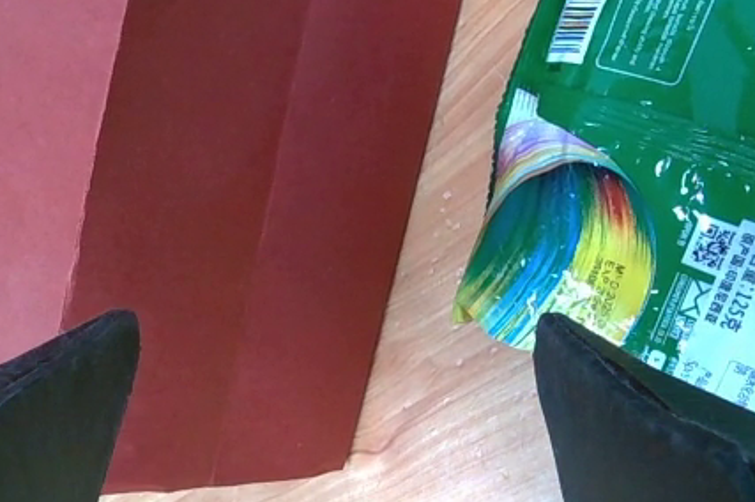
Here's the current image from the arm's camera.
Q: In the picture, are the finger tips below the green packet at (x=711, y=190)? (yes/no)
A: Yes
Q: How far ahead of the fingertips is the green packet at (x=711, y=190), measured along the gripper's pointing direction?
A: 2.6 cm
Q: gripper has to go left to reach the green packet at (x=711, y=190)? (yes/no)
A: No
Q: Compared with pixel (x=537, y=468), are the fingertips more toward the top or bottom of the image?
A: Top
